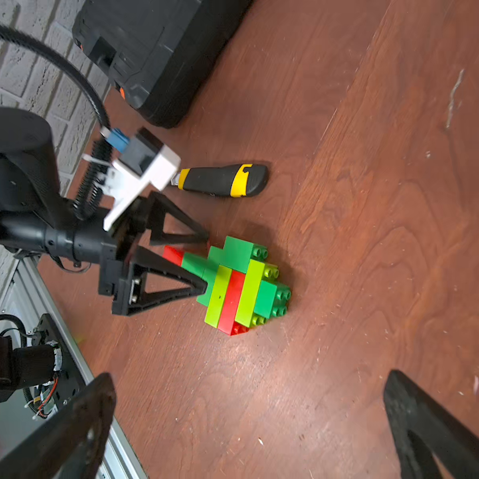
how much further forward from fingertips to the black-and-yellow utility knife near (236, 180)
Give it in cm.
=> Approx. 26.0 centimeters.
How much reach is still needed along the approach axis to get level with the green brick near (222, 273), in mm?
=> 188 millimeters from the fingertips.
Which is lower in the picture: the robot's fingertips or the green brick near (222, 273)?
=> In the picture, the robot's fingertips appear lower than the green brick near (222, 273).
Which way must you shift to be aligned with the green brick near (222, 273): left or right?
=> That's left.
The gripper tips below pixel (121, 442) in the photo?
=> No.
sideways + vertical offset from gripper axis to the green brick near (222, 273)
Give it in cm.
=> The gripper should go 3.4 centimeters to the left and 8.3 centimeters down.
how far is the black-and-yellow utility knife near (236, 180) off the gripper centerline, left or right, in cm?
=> It comes to 2.1 centimeters to the left.
